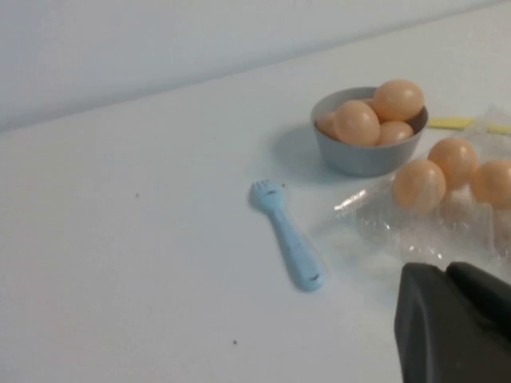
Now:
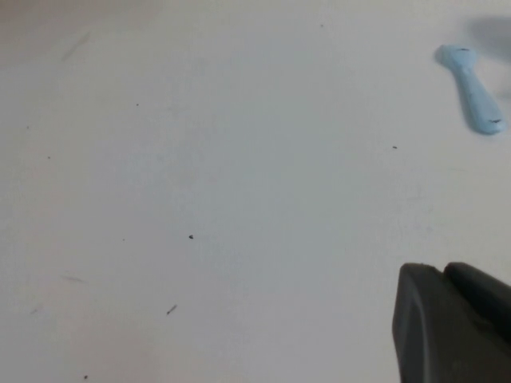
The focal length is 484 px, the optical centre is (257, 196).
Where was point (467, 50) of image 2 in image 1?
[274, 192]
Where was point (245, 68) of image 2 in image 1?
[69, 285]
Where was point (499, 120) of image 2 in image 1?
[317, 275]
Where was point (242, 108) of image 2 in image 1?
[75, 348]
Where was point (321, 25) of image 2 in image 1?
[136, 193]
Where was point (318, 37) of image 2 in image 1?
[136, 212]
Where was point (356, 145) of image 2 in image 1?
[199, 358]
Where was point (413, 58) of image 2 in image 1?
[230, 211]
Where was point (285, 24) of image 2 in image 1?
[100, 203]
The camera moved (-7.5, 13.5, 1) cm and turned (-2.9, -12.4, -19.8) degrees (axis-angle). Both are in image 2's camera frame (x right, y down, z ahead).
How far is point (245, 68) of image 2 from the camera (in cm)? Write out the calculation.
Same point in image 1: (69, 285)
Lens distortion: small
With the camera's turn undone = (69, 285) rotated by (2.9, 12.4, 19.8) degrees = (167, 209)
Shift in y = 209 - 68 = 141 px
Pixels from centre = 209 - 196 = 13 px
Depth = (focal length * move down - pixels from centre * move ahead) / shift = (484 * 13.5 - 13 * 1) / 141 = (6534 - 13) / 141 = 6521 / 141 = 46.2 cm
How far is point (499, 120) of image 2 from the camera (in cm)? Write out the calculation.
Same point in image 1: (317, 275)
Lens distortion: small
With the camera's turn undone = (317, 275) rotated by (2.9, 12.4, 19.8) degrees = (397, 288)
Shift in y = 288 - 120 = 168 px
Pixels from centre = 288 - 196 = 92 px
Depth = (focal length * move down - pixels from centre * move ahead) / shift = (484 * 13.5 - 92 * 1) / 168 = (6534 - 92) / 168 = 6442 / 168 = 38.3 cm
